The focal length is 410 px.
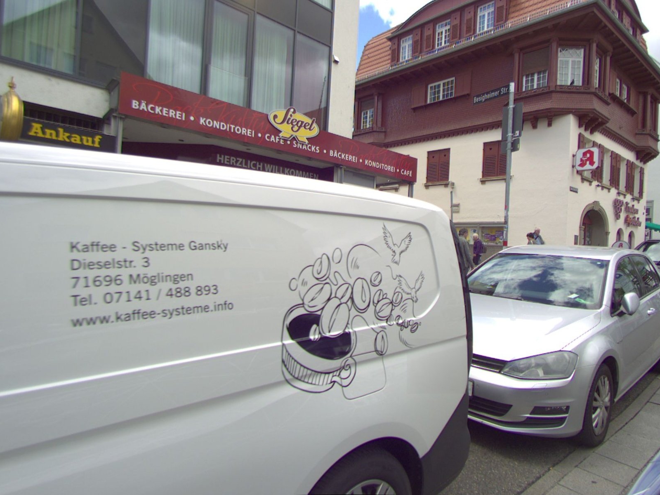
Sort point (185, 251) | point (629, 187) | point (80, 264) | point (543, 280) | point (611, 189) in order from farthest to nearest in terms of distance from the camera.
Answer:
1. point (629, 187)
2. point (611, 189)
3. point (543, 280)
4. point (185, 251)
5. point (80, 264)

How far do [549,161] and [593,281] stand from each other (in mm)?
12784

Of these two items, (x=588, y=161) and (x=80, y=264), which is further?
(x=588, y=161)

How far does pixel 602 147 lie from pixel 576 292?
16.0 meters

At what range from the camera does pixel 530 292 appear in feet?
16.2

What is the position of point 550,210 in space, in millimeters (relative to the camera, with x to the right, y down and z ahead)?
(8487, -1382, 15344)

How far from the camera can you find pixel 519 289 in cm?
418

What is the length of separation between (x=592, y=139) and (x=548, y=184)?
9.98ft

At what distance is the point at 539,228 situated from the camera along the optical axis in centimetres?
1413

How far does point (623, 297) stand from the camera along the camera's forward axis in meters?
3.52

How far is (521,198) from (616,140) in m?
5.72

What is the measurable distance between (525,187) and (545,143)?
1.88 meters

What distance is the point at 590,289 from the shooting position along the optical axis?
14.5 feet

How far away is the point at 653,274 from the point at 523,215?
40.3ft

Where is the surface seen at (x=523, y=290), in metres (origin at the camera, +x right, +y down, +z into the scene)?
(2.47, 0.53, 5.11)

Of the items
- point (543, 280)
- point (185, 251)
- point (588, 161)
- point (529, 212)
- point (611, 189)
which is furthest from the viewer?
point (611, 189)

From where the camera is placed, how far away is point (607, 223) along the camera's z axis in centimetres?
1717

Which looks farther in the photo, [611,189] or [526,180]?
[611,189]

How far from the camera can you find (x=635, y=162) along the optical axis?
18.8 m

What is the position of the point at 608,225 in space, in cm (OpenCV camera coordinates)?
(1207, -93, 1718)

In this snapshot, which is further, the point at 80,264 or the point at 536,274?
the point at 536,274

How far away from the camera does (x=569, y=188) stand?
14879 millimetres

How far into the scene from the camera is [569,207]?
14.8 m
